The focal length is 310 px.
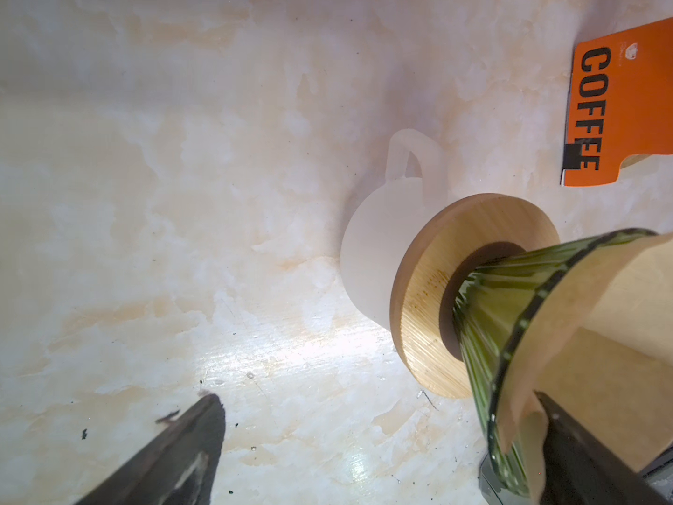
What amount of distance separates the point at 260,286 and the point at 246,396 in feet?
0.26

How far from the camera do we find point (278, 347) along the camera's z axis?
23.2 cm

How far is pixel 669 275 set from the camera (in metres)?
0.09

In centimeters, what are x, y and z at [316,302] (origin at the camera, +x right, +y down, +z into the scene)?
(-1.2, 3.3, 23.1)

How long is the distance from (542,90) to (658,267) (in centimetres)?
20.7

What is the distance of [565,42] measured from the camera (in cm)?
22.9

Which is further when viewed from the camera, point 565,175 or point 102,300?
point 565,175

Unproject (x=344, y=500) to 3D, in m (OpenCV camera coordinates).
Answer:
(0.009, 0.208, 0.293)

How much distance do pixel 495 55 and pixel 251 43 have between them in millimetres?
173

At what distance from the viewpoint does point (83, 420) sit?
21.0cm

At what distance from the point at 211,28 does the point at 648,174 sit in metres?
0.43

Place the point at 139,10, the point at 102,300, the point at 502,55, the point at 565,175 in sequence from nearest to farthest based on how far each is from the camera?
the point at 139,10 < the point at 102,300 < the point at 502,55 < the point at 565,175

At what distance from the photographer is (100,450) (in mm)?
218

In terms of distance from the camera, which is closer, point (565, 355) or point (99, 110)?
point (565, 355)

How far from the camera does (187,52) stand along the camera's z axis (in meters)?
0.17

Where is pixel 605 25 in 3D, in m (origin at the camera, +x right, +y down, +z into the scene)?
(0.232, -0.182, 0.235)

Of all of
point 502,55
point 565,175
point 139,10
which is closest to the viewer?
point 139,10

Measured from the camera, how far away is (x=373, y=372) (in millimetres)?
263

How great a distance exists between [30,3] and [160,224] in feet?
0.34

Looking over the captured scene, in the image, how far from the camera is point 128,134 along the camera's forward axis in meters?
0.17

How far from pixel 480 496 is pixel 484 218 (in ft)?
1.22

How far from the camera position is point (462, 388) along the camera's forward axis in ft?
0.52

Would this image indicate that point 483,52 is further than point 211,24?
Yes
